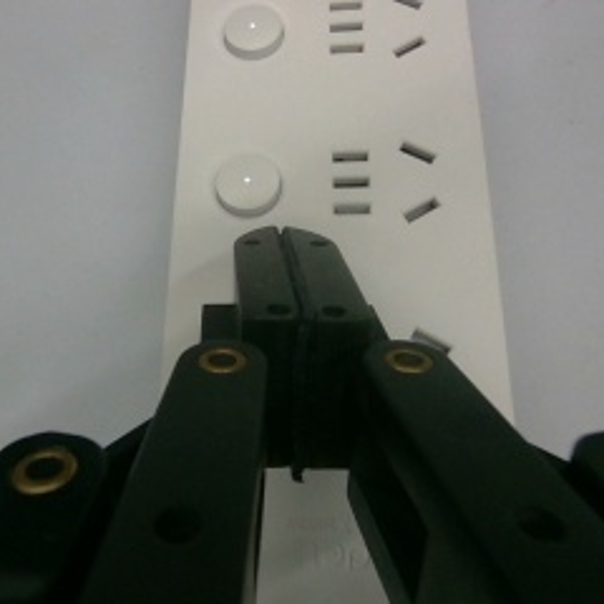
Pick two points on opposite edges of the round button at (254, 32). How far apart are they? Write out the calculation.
Actual size: about 1.5 cm
Endpoints: (225, 32), (283, 32)
Size in the image = 283 - 225 = 58 px
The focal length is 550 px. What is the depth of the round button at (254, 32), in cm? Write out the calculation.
Depth = focal length * actual size / size in the image = 550 * 1.5 / 58 = 14.2 cm
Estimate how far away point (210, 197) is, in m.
0.125
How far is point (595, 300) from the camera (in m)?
0.137
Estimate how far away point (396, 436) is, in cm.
6.6
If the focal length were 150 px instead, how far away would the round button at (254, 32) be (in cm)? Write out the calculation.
Depth = focal length * actual size / size in the image = 150 * 1.5 / 58 = 3.9 cm
